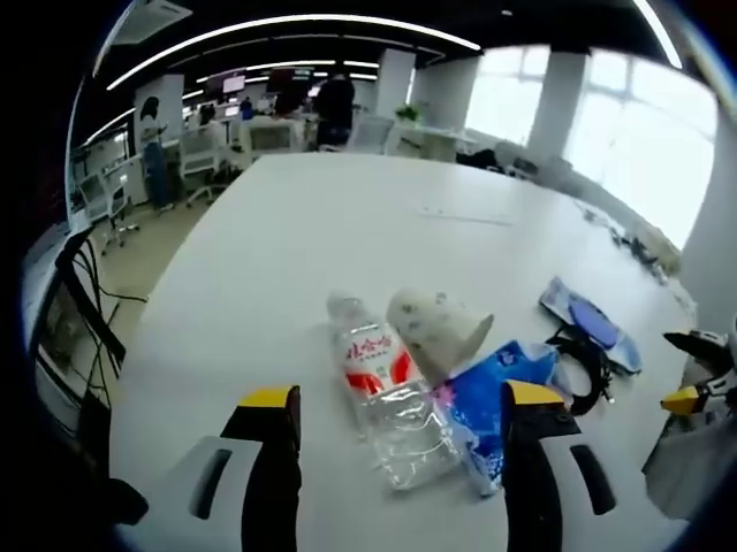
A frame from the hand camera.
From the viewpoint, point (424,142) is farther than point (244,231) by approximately 9.8 ft.
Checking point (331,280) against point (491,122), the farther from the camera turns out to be point (491,122).
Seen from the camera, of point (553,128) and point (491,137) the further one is point (491,137).
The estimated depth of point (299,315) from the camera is 0.8 ft.
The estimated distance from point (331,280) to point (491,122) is 13.8 ft.
